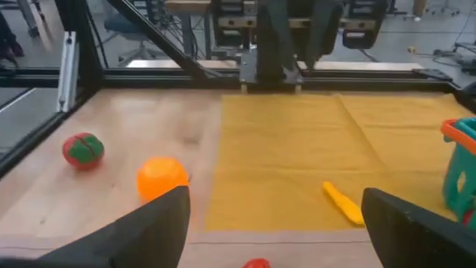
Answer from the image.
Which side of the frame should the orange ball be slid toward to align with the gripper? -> right
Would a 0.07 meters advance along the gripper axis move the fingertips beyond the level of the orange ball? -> nope
